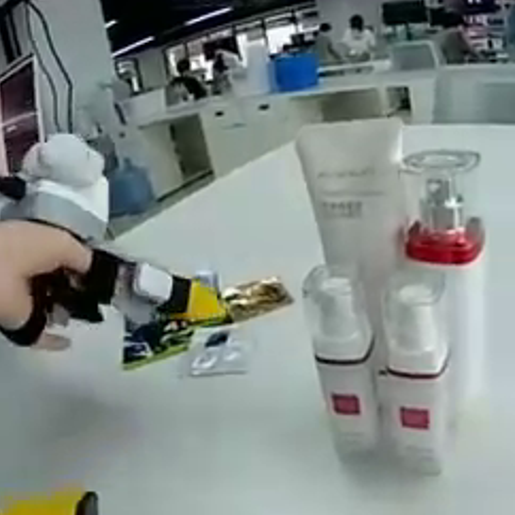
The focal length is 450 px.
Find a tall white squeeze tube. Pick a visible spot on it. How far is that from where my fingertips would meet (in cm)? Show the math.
Where the fingertips would meet: at (352, 477), depth: about 12.8 cm
Tall white squeeze tube: at (350, 158), depth: about 22.2 cm
Ahead = object depth - fingertip depth = 22.2 - 12.8 = 9.4 cm
Right of the fingertips: about 0.6 cm
Down from the fingertips: about -12.5 cm
Distance = sqrt(ahead^2 + right^2 + down^2) = sqrt(9.4^2 + 0.6^2 + (-12.5)^2) = 15.7 cm
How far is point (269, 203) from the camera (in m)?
0.728
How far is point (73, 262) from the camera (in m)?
0.270
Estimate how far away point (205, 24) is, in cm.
488.3
